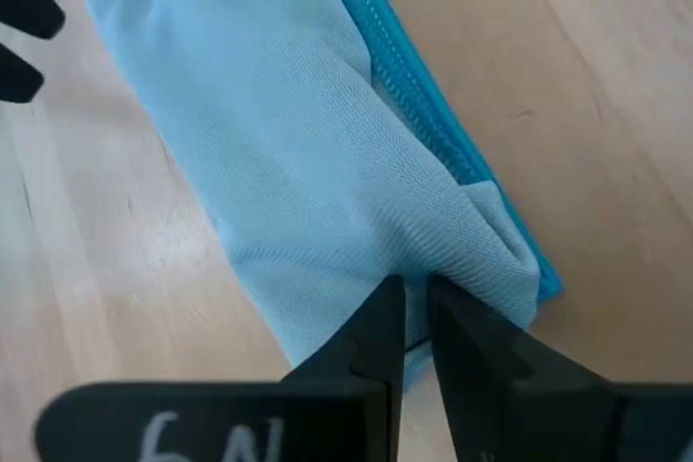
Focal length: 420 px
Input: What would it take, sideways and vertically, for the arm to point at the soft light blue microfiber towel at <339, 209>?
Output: 0.023 m left and 0.021 m up.
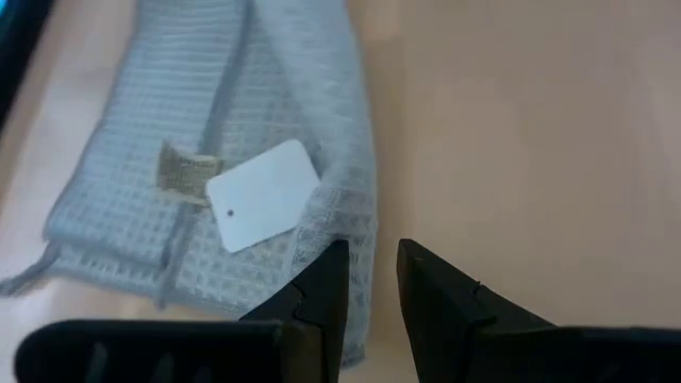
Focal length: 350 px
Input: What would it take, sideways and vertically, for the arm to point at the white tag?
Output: 0.048 m left and 0.003 m up.
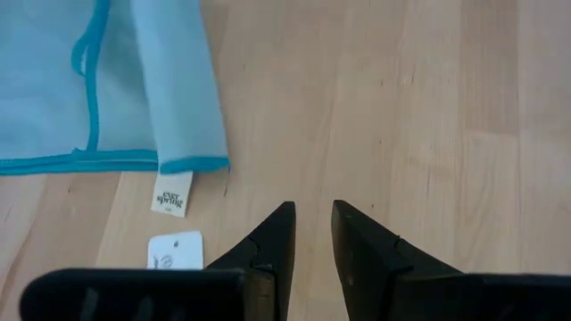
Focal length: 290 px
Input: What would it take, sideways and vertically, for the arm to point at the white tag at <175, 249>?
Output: 0.084 m left and 0.062 m down.
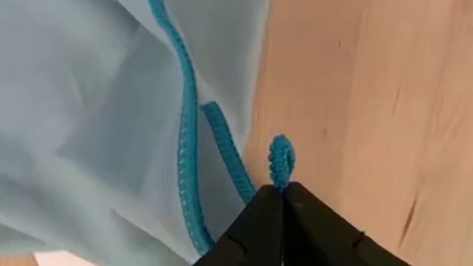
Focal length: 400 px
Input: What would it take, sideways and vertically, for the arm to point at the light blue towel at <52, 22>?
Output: 0.098 m left and 0.038 m up.
